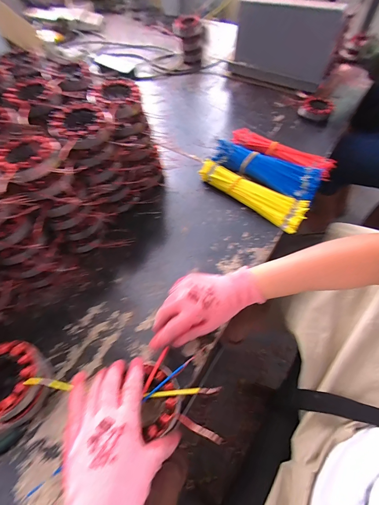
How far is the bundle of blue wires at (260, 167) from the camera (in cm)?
59.5
